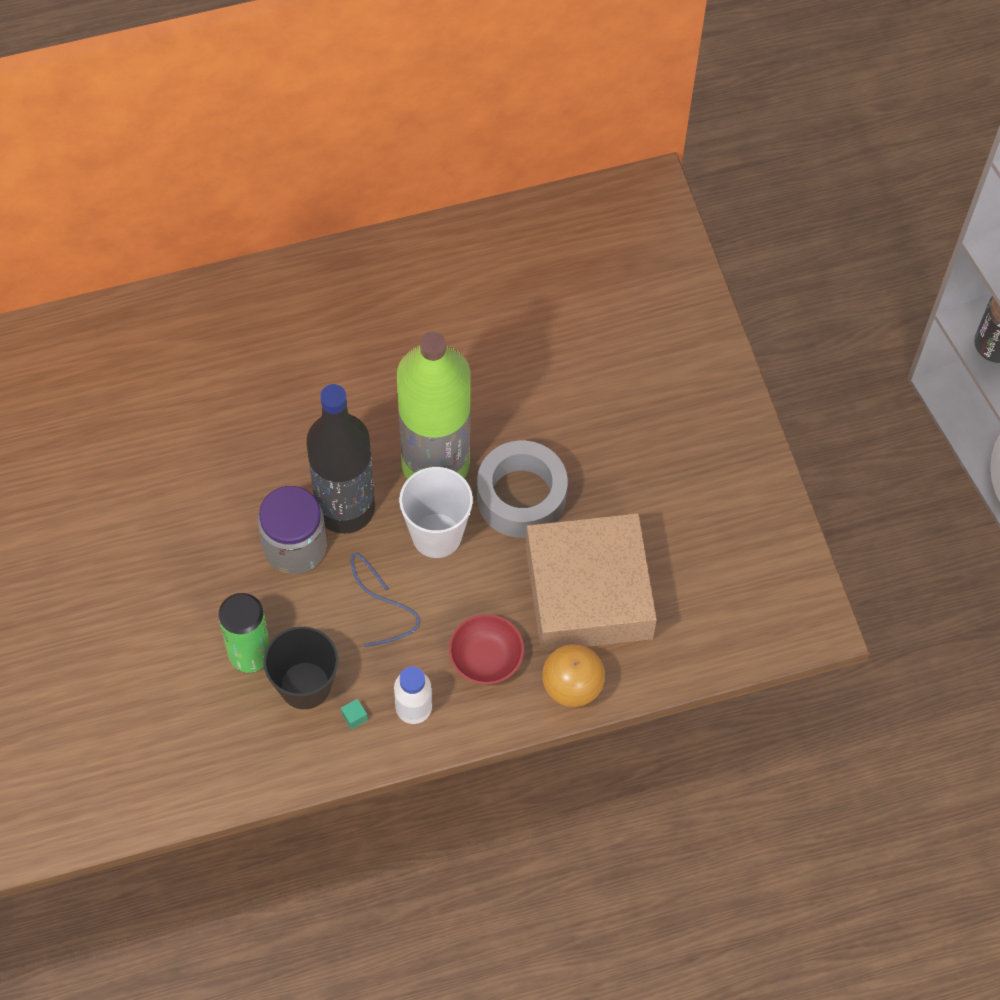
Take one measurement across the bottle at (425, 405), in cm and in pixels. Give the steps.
Physical span: about 8.5 cm
Endpoints: (398, 405), (469, 405)
Span in pixels = 469 - 398 = 71 px
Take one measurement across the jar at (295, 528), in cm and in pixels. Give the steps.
Physical span: about 7.9 cm
Endpoints: (260, 534), (324, 525)
Span in pixels = sqrt((324 - 260)^2 + (534 - 525)^2) = 65 px
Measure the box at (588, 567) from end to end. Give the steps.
Physical span: about 15.6 cm
Endpoints: (583, 519), (598, 644)
Span in pixels = sqrt((598 - 583)^2 + (644 - 519)^2) = 126 px
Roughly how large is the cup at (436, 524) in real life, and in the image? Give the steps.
Physical span: about 11.6 cm
Endpoints: (436, 467), (436, 557)
Span in pixels = 557 - 467 = 90 px
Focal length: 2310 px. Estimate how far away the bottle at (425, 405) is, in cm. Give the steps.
Distance from the camera = focal length * physical span / span in pixels = 2310 * 8.5 / 71 = 276.5 cm
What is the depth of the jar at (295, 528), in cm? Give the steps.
Distance from the camera = focal length * physical span / span in pixels = 2310 * 7.9 / 65 = 280.8 cm
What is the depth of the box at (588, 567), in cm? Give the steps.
Distance from the camera = focal length * physical span / span in pixels = 2310 * 15.6 / 126 = 286.0 cm
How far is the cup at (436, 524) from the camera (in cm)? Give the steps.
Distance from the camera = focal length * physical span / span in pixels = 2310 * 11.6 / 90 = 297.7 cm
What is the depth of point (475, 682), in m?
2.806
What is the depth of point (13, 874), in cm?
272.2
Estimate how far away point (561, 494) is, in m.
2.891
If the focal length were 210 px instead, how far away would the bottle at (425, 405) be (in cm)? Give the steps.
Distance from the camera = focal length * physical span / span in pixels = 210 * 8.5 / 71 = 25.1 cm
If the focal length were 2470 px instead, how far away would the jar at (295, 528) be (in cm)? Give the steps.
Distance from the camera = focal length * physical span / span in pixels = 2470 * 7.9 / 65 = 300.2 cm
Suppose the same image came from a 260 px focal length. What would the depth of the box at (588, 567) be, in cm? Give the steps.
Distance from the camera = focal length * physical span / span in pixels = 260 * 15.6 / 126 = 32.2 cm
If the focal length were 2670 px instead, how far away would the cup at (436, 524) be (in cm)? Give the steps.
Distance from the camera = focal length * physical span / span in pixels = 2670 * 11.6 / 90 = 344.1 cm
